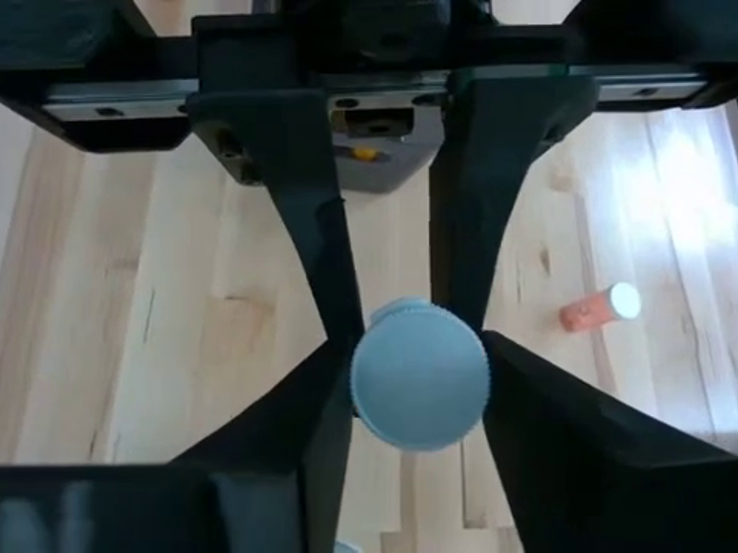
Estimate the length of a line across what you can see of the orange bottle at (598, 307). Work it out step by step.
Actual size ≈ 6.3 cm
Opposite edges: (560, 318), (640, 297)
Size in pixels = sqrt((640 - 560)^2 + (318 - 297)^2) = 83 px
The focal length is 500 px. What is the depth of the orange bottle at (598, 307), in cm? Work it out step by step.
Distance = focal length * actual size / size in pixels = 500 * 6.3 / 83 = 38.0 cm
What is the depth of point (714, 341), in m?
0.439
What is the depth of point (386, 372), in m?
0.089
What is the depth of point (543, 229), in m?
0.422
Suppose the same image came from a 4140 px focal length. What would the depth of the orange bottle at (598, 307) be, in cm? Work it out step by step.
Distance = focal length * actual size / size in pixels = 4140 * 6.3 / 83 = 314.2 cm
